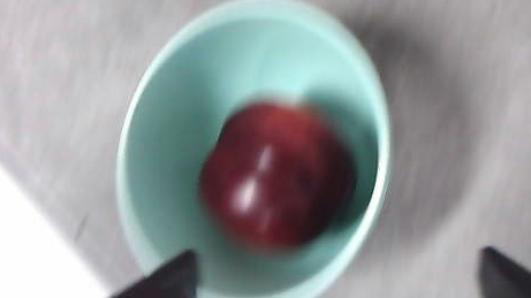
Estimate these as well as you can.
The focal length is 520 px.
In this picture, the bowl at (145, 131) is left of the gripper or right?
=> Hmm, left.
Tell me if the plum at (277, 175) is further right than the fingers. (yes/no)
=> no
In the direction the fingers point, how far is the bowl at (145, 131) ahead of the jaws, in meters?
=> About 0.107 meters along the axis.
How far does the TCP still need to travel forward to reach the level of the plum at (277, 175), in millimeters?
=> Something like 76 millimeters.
